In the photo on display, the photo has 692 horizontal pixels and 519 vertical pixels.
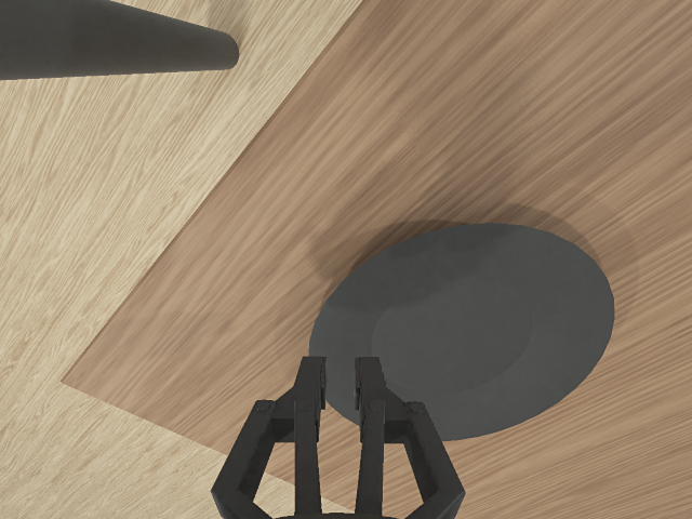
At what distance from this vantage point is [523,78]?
0.141 metres

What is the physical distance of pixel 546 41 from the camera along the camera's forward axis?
134mm

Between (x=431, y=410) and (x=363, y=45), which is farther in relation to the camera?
(x=431, y=410)

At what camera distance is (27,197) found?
1107mm

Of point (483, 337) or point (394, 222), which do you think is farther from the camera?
point (483, 337)

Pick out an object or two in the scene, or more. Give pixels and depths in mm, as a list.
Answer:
- plate (469, 325): 209 mm

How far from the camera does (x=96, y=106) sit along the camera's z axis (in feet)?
3.173

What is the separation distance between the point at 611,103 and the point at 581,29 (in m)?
0.036

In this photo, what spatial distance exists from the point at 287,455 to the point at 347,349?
0.153 metres

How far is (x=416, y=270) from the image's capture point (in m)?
0.178

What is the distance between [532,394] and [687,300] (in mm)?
112

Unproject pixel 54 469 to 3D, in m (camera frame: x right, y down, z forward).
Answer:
(-1.787, 1.290, 1.995)

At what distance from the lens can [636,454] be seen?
0.978 ft

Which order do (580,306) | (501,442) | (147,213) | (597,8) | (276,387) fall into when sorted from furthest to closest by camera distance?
(147,213), (501,442), (276,387), (580,306), (597,8)

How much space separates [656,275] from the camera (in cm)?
19.5

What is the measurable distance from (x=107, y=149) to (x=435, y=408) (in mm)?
1227

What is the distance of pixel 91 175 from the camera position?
1.072 metres

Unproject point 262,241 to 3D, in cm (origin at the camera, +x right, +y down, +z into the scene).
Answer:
(-4.6, -1.0, 18.0)
